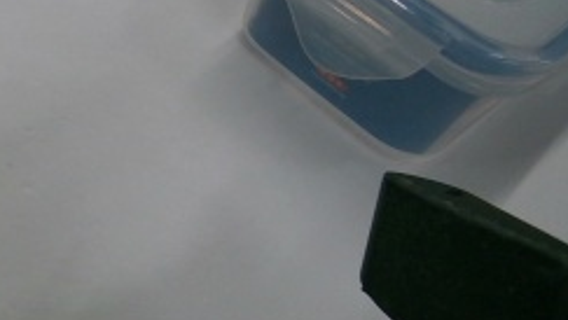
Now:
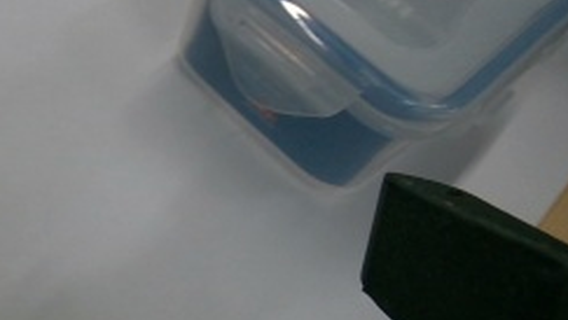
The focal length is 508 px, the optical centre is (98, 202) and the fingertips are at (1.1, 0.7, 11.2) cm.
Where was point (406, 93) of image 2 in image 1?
[494, 46]
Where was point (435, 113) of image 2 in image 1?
[528, 66]
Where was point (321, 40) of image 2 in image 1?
out of view
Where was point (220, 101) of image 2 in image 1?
[287, 73]
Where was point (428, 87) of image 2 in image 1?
[520, 39]
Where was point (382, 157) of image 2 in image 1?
[467, 119]
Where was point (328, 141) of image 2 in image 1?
[405, 105]
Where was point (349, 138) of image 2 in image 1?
[429, 101]
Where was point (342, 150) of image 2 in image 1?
[421, 114]
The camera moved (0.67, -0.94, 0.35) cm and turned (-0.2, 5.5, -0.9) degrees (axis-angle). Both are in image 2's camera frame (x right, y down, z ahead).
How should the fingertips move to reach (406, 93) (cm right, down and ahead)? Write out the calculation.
In image 1: (494, 46)
Lens distortion: small
With the camera's turn undone = (494, 46) rotated by (0.2, -5.5, 0.9) degrees = (423, 60)
Parallax in y = 60 - 93 = -33 px
Pixels from centre = 60 - 202 = -142 px
Depth = (focal length × move down - pixels from centre × move ahead) / parallax = (508 × (-0.94) - (-142) × 0.35) / (-33) = (-477.52 - (-49.7)) / (-33) = -427.82 / (-33) = 13.0 cm
Right of the camera = (x - centre x) × depth / focal length = (406 - 98) × 13.0 / 508 = 7.9 cm
Down from the camera = (y - centre y) × depth / focal length = (93 - 202) × 13.0 / 508 = -2.8 cm
Offset = (right, down, depth) - fingertips = (7.9, -2.8, 13.0) - (1.1, 0.7, 11.2) = (6.8, -3.5, 1.8) cm
If I closed now, would that point be between the fingertips? no
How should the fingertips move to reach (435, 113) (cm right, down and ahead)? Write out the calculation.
In image 1: (528, 66)
Lens distortion: small
With the camera's turn undone = (528, 66) rotated by (0.2, -5.5, 0.9) degrees = (453, 80)
Parallax in y = 80 - 113 = -33 px
Pixels from centre = 80 - 202 = -122 px
Depth = (focal length × move down - pixels from centre × move ahead) / parallax = (508 × (-0.94) - (-122) × 0.35) / (-33) = (-477.52 - (-42.7)) / (-33) = -434.82 / (-33) = 13.2 cm
Right of the camera = (x - centre x) × depth / focal length = (435 - 98) × 13.2 / 508 = 8.8 cm
Down from the camera = (y - centre y) × depth / focal length = (113 - 202) × 13.2 / 508 = -2.3 cm
Offset = (right, down, depth) - fingertips = (8.8, -2.3, 13.2) - (1.1, 0.7, 11.2) = (7.7, -3.0, 2.0) cm
If I closed now, would that point be between the fingertips? no
